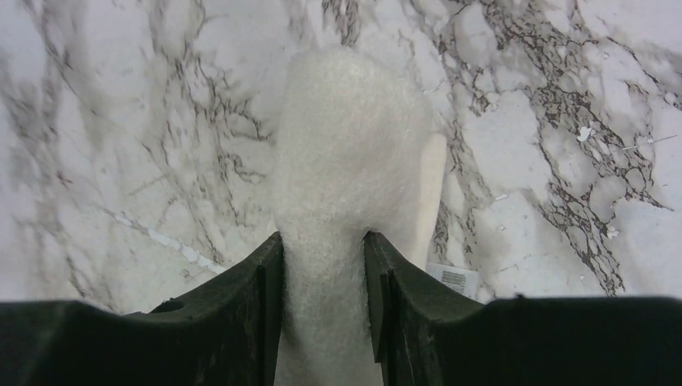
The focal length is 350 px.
distance camera point 577,236
[a] 10.0 cm [b] 18.7 cm [c] 2.8 cm [d] 5.3 cm

b

What distance is point 119,252 from the camera at?
[a] 23.0 cm [b] 40.2 cm [c] 70.2 cm

a

I need to know if point 416,311 is closer than 4 cm to the camera.
[a] No [b] Yes

a

I'd like the distance from the camera to point 476,132.
[a] 40.6 cm [b] 20.1 cm

b

